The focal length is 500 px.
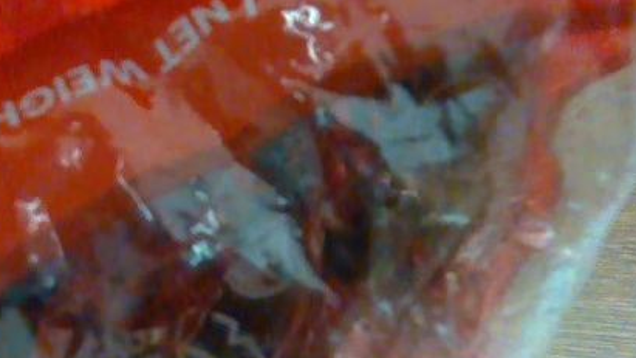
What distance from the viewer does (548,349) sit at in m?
0.22

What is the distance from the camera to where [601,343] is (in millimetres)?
208

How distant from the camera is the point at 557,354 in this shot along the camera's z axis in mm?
217

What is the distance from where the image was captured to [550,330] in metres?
0.21

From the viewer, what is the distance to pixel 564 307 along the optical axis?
0.702 feet

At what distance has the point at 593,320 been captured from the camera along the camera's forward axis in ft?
0.69

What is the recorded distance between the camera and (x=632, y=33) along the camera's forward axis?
195 mm
